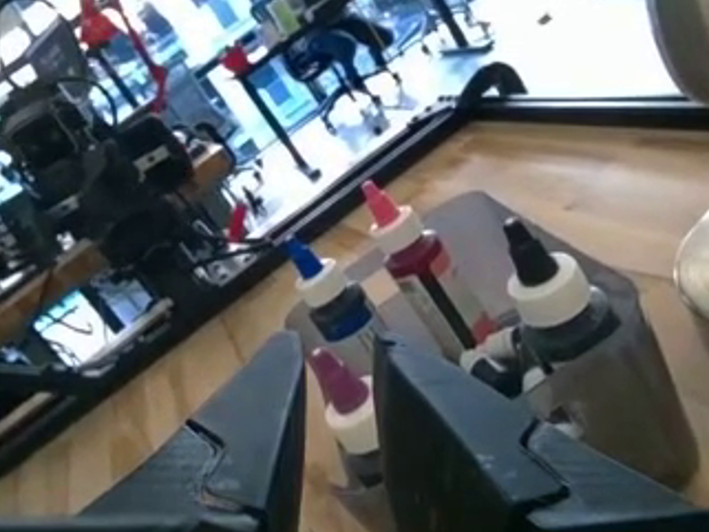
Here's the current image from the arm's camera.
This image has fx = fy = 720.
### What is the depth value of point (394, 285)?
Roughly 42 cm.

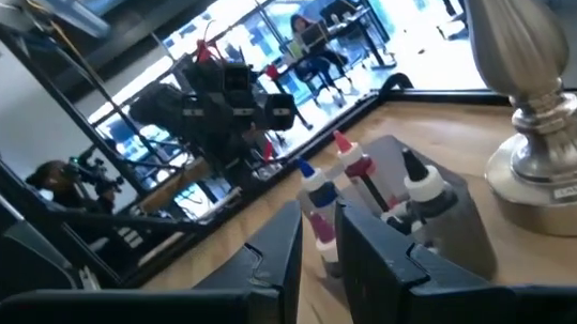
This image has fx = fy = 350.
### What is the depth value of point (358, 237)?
Roughly 8 cm.

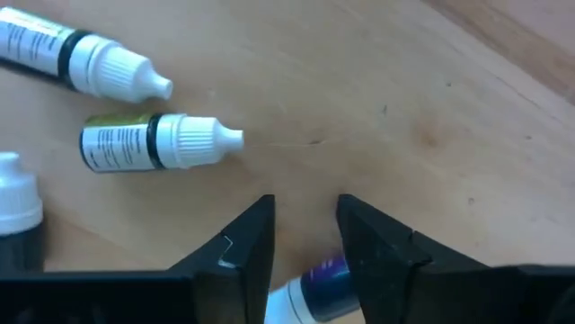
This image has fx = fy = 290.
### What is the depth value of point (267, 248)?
Roughly 8 cm.

